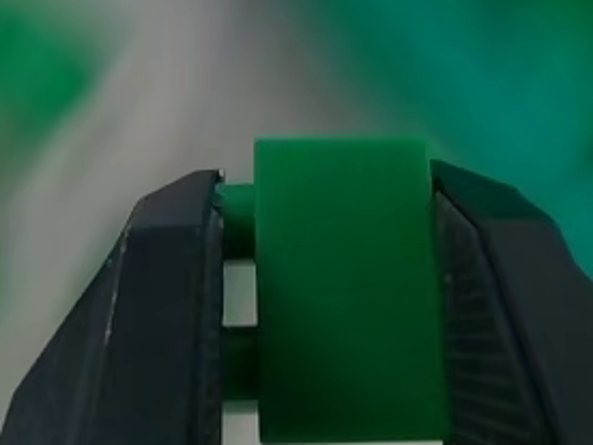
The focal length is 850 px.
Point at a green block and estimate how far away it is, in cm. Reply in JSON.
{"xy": [353, 362], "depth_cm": 8.5}
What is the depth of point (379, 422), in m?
0.083
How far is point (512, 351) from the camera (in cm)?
6.4
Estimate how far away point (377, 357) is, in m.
0.085
